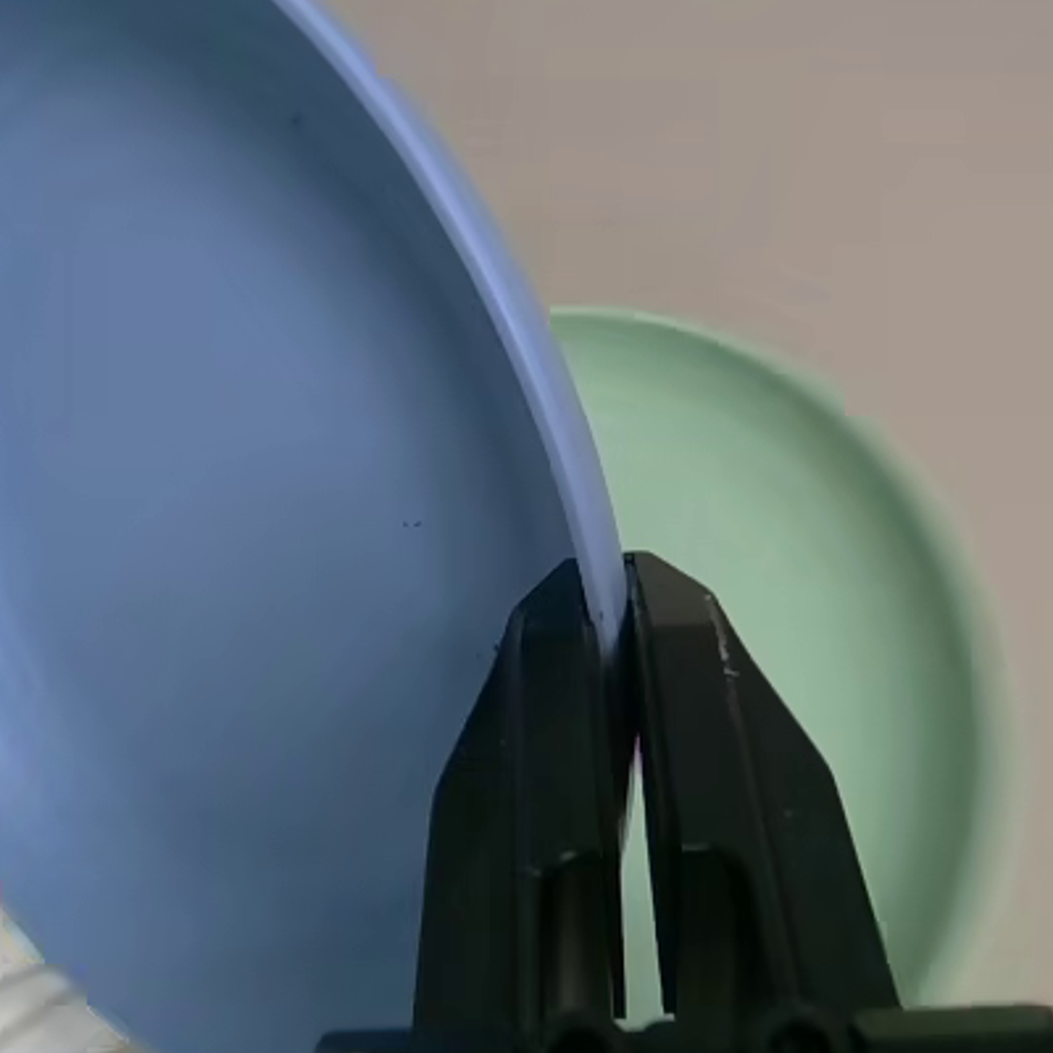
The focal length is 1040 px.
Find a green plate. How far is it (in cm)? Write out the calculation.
Location: (741, 469)
Opposite edges: (644, 315), (989, 867)
Apparent span = √((989 - 644)² + (867 - 315)²) = 651 px
True span ≈ 14.7 cm
Depth = focal length × true span / apparent span = 1040 × 14.7 / 651 = 23.5 cm
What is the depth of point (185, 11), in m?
0.128
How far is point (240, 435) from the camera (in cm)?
15.7
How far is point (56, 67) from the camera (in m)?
0.142
